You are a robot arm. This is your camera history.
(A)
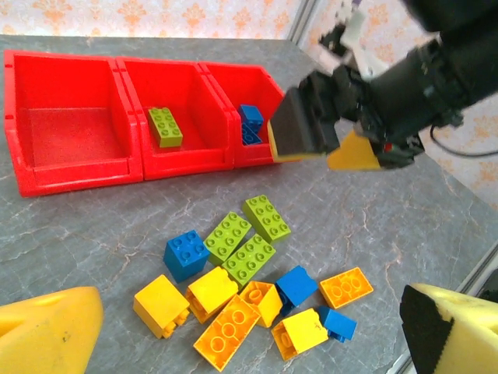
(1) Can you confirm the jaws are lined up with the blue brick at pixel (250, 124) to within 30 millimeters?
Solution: nope
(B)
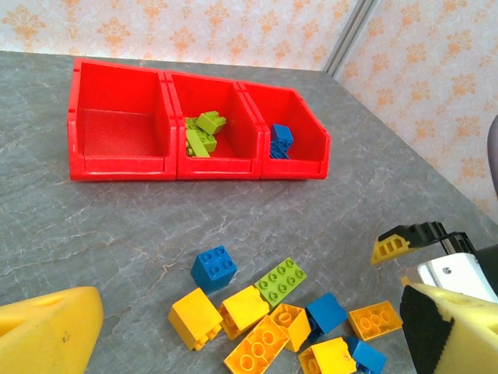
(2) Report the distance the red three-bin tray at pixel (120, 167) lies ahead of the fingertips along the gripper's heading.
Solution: ~266 millimeters
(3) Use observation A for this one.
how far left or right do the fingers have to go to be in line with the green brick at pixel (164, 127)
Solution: left by 121 millimeters
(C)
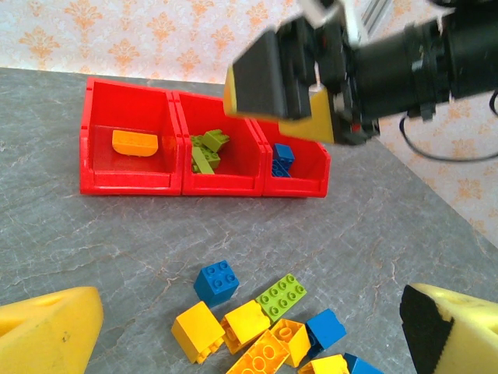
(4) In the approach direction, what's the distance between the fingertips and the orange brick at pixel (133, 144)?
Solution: ~358 millimeters
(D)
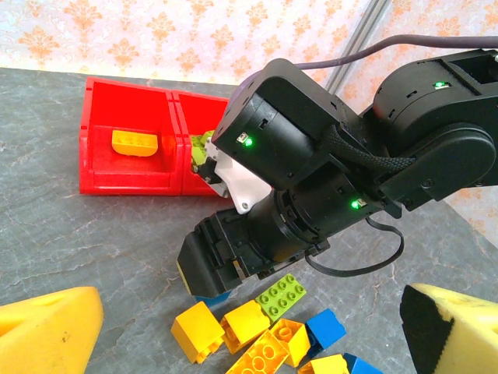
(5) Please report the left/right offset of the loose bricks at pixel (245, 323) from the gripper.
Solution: left by 3 millimeters
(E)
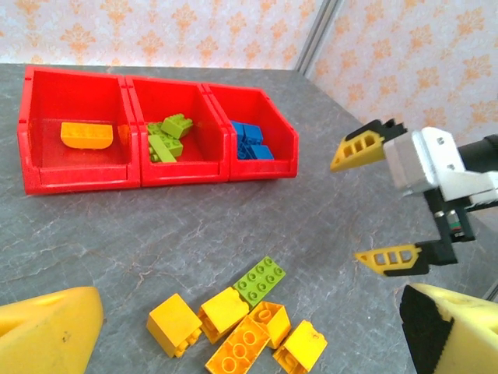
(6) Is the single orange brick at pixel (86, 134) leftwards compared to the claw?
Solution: yep
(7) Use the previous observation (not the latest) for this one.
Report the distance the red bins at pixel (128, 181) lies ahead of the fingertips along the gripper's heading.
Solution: ~270 millimeters
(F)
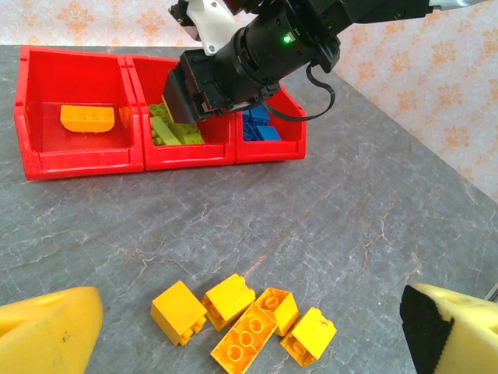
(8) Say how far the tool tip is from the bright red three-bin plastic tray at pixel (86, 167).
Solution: ~311 millimeters
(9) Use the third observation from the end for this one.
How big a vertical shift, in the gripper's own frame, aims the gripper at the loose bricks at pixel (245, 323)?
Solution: down by 182 millimeters
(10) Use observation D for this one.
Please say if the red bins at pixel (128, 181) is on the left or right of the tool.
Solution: left
